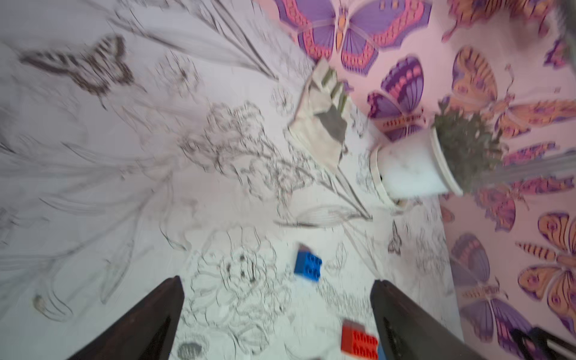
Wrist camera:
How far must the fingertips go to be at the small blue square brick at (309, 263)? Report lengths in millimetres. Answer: 207 millimetres
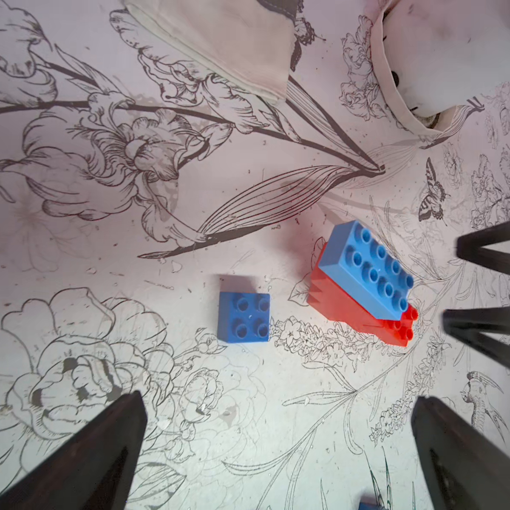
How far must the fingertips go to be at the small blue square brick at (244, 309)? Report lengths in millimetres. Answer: 101 millimetres
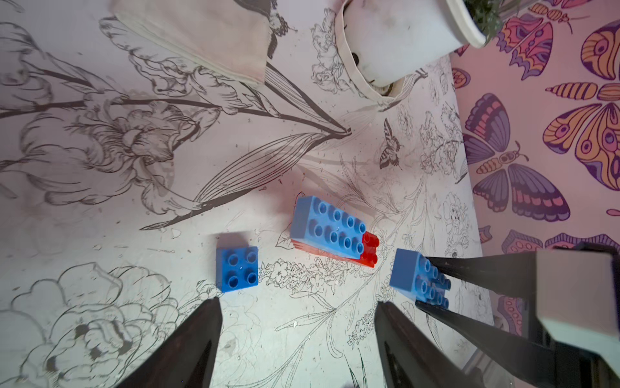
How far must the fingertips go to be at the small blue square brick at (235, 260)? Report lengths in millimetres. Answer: 100 millimetres
